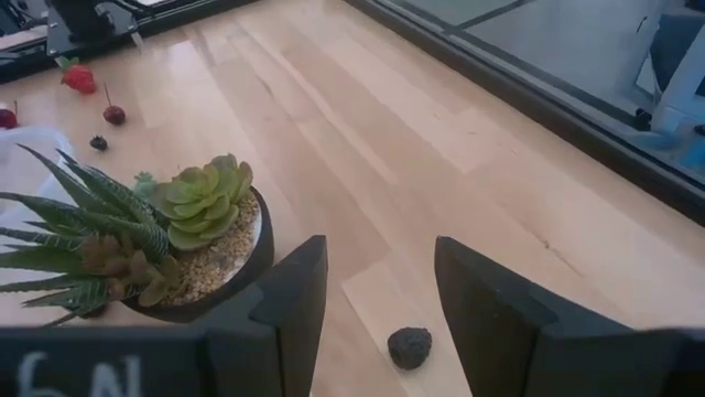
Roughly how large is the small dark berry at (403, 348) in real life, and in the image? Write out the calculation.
Real span ≈ 2.6 cm
Opposite edges: (388, 348), (431, 348)
Apparent span = 431 − 388 = 43 px
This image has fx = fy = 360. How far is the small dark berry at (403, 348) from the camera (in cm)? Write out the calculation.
Distance = focal length × real span / apparent span = 360 × 2.6 / 43 = 21.8 cm
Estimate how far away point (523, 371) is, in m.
0.063
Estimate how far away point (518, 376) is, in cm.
6.4
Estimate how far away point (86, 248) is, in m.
0.168
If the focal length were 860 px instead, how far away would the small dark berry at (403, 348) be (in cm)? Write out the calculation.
Distance = focal length × real span / apparent span = 860 × 2.6 / 43 = 52.0 cm
